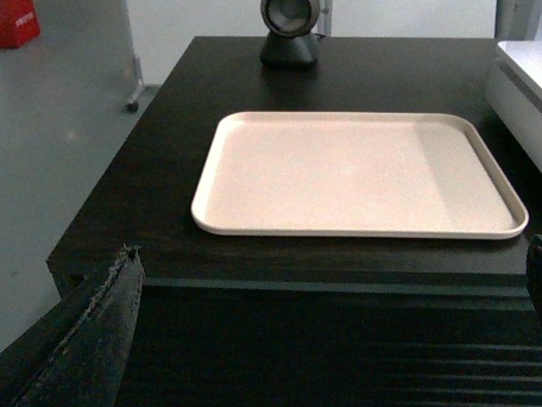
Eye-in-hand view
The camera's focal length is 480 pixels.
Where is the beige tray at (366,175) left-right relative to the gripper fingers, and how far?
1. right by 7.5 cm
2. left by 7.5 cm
1.
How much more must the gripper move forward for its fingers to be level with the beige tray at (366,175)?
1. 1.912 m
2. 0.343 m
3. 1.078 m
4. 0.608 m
2.
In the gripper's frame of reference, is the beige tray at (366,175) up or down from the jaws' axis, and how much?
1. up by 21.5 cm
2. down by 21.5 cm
2.
